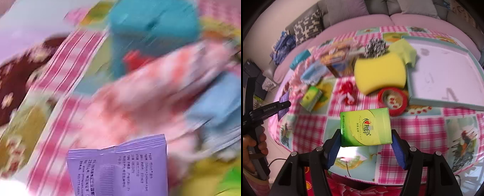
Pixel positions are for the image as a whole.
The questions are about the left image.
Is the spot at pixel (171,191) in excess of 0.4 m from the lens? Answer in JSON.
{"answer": false}

